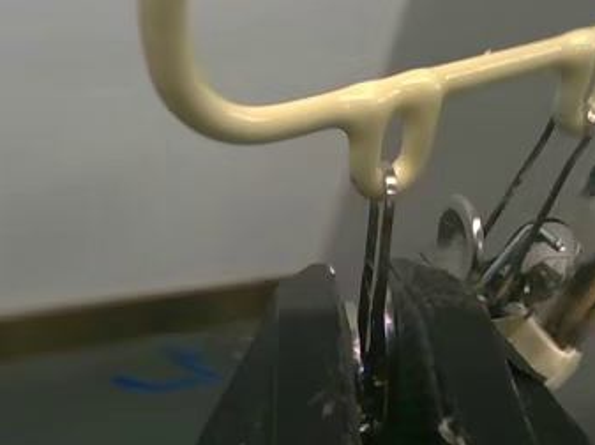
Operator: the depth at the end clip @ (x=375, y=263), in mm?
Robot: 95 mm.
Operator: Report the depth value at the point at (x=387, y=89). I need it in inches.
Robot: 3.5 in.
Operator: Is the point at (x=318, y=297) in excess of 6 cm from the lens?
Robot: Yep.
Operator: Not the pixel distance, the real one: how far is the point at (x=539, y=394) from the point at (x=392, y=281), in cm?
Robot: 2.4 cm.
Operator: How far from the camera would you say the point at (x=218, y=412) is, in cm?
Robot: 7.4 cm.
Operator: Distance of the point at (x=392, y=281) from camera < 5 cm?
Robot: Nope.
